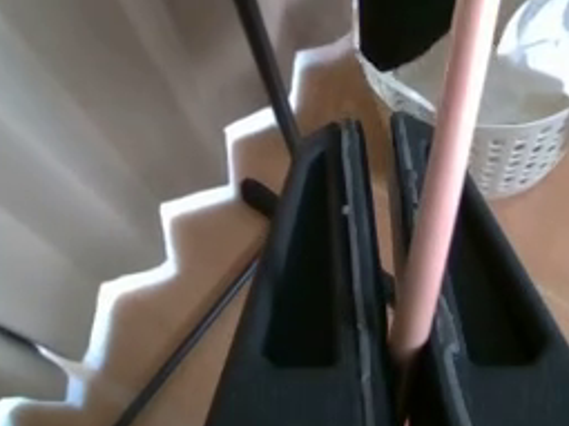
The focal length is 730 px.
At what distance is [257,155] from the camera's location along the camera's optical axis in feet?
4.473

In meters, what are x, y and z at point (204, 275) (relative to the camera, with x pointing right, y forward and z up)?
(-0.138, 1.282, -0.107)

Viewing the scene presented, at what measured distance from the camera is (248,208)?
1321 millimetres

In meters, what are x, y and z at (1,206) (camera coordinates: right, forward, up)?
(-0.360, 0.945, 0.009)

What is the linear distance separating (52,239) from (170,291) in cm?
26.8

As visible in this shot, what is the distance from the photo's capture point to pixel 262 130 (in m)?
1.380

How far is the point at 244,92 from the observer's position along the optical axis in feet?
4.036

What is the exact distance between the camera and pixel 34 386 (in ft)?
3.861

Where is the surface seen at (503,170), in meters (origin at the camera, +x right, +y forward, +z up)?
(0.337, 1.109, 0.066)

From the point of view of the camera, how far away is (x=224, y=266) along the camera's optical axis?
1281mm

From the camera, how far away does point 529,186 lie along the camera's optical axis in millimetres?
1207

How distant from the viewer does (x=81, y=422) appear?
1209 millimetres

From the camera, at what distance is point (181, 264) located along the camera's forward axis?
1299 millimetres
